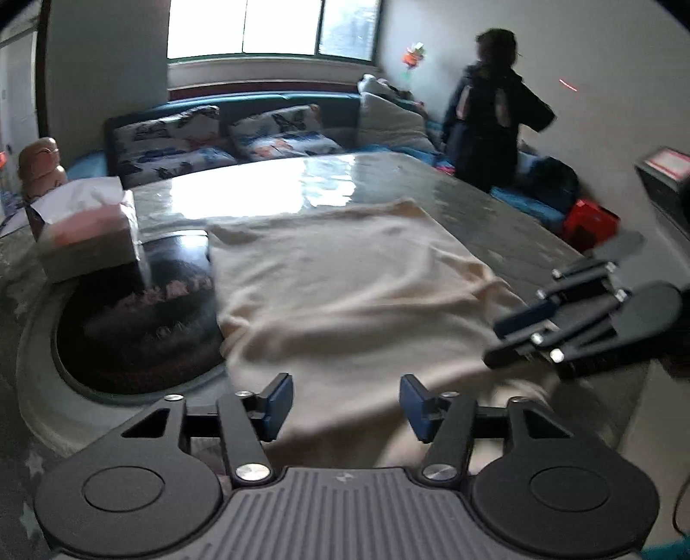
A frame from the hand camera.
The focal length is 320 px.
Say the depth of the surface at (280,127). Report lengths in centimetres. About 169.2 cm
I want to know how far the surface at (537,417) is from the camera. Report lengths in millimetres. About 77 mm
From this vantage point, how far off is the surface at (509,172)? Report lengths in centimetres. About 128.7 cm
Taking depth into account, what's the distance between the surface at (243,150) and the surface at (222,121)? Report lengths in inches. About 9.6 in
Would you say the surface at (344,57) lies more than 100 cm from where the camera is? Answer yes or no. Yes
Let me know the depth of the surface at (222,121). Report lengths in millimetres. About 1542 mm
